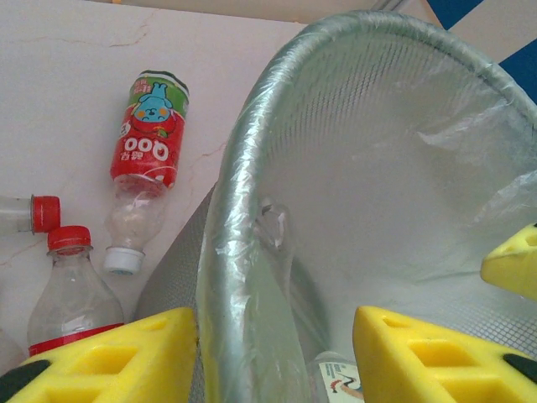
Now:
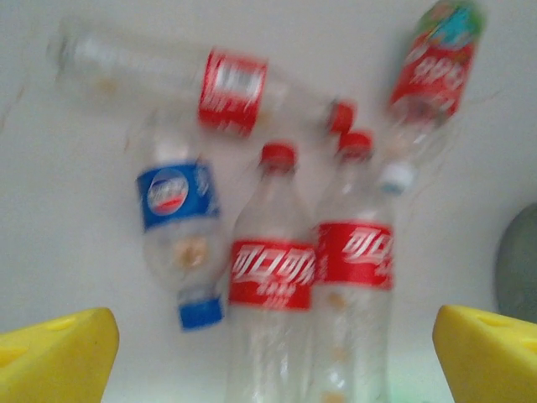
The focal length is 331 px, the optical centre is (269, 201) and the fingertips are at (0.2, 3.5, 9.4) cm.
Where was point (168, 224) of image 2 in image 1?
out of view
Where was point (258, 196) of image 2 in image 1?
out of view
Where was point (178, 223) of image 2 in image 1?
out of view
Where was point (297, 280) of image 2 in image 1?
out of view
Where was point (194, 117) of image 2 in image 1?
out of view
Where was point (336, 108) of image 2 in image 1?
[34, 206]
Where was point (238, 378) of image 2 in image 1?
out of view
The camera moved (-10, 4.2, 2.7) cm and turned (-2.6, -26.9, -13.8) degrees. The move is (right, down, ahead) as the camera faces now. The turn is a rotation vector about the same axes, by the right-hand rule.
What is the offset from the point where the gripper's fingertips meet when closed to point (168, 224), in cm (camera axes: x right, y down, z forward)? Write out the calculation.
In image 1: out of view, so can't triangulate
Estimated depth ≈ 22.3 cm
Right of the camera = (x − centre x) × depth / focal length = (168 − 269) × 22.3 / 331 = -6.8 cm
Down from the camera = (y − centre y) × depth / focal length = (224 − 201) × 22.3 / 331 = 1.5 cm
From the fingertips = (right, down, depth) − fingertips = (-6.8, 1.5, 22.3) − (0.2, 3.5, 9.4) = (-7.0, -2.0, 12.9) cm
Between the fingers? no
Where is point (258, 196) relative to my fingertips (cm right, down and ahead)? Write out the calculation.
In image 1: out of view, so can't triangulate
Estimated depth ≈ 26.2 cm
Right of the camera = (x − centre x) × depth / focal length = (258 − 269) × 26.2 / 331 = -0.9 cm
Down from the camera = (y − centre y) × depth / focal length = (196 − 201) × 26.2 / 331 = -0.4 cm
From the fingertips = (right, down, depth) − fingertips = (-0.9, -0.4, 26.2) − (0.2, 3.5, 9.4) = (-1.1, -3.9, 16.8) cm
Between the fingers? no
